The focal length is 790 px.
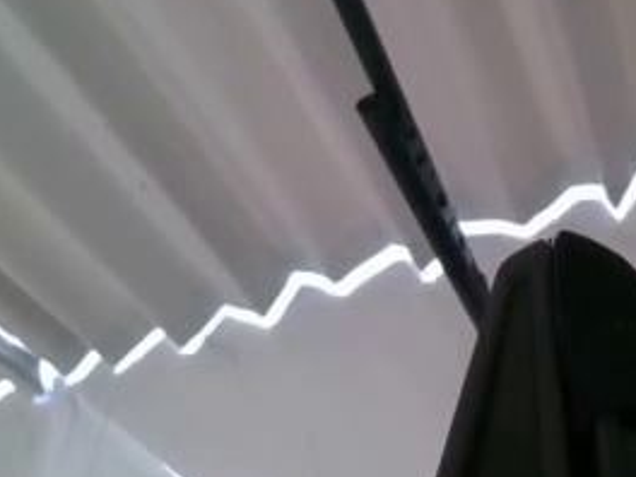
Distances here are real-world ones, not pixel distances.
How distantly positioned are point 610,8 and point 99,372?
1.266m

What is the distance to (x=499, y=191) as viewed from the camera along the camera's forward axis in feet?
4.951

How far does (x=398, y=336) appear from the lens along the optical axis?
1.474 metres

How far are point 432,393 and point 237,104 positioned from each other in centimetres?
60.1

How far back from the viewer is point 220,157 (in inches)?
59.09

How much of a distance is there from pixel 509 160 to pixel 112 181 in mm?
726

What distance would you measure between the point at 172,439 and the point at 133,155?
53.4 cm

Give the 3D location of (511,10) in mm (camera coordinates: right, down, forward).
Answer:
(313, -371, 1269)

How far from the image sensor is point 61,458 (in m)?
1.665

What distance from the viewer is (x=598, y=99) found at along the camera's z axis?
4.452 ft

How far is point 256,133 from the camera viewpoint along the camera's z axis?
1.461 metres

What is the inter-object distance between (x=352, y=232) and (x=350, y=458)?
46.9 centimetres

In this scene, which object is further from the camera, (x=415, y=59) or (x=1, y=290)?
(x=1, y=290)

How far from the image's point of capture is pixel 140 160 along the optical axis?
1506 mm

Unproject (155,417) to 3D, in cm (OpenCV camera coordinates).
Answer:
(-31.1, 35.4, 161.9)

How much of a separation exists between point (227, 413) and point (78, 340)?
44.2cm

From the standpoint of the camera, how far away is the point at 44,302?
1.714 meters

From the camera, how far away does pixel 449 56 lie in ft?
4.360

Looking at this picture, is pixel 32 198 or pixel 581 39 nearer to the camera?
pixel 581 39

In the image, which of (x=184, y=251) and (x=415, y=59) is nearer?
(x=415, y=59)

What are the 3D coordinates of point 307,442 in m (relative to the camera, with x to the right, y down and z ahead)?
(-0.018, 0.361, 1.407)
